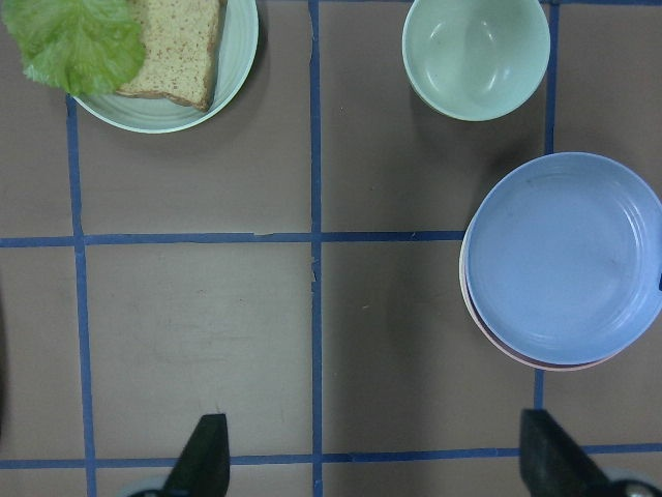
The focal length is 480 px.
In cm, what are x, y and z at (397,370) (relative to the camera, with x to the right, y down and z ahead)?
(6.9, 12.8, 51.5)

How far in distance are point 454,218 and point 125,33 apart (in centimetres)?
36.4

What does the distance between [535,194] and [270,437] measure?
0.38 meters

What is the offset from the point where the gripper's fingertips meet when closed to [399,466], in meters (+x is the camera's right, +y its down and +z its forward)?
(0.060, 0.179, 0.365)

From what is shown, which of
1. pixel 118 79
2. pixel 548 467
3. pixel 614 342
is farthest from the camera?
pixel 614 342

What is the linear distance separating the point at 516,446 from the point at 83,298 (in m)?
0.49

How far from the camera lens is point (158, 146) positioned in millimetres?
484

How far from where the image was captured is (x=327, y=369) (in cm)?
51.1

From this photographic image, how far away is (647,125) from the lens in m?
0.50

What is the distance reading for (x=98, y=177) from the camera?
484 mm

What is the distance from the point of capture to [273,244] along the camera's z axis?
0.50 metres

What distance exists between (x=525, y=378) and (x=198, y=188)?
40.3 centimetres

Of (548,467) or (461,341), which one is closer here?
(548,467)

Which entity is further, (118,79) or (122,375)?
(122,375)

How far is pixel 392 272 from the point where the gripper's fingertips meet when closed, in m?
0.35

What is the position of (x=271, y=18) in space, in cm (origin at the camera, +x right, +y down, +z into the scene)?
(-6.2, -23.1, 47.6)

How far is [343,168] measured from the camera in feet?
1.62

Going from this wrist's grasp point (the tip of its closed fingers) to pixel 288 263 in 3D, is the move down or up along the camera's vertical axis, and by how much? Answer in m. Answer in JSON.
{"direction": "up", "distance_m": 0.044}

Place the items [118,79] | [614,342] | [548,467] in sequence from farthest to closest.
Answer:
1. [614,342]
2. [118,79]
3. [548,467]

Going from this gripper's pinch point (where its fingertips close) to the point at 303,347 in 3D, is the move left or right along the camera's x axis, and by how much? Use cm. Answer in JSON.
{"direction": "left", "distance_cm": 4.4}

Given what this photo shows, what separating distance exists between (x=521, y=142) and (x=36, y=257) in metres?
0.51

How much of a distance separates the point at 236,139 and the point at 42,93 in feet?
0.64

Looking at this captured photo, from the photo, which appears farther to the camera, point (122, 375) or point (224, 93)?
point (122, 375)

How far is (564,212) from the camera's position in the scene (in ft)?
1.64

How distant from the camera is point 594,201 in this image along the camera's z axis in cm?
49.3

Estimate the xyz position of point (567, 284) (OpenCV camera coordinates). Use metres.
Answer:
(0.247, 0.036, 0.507)

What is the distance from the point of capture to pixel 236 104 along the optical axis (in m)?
0.48
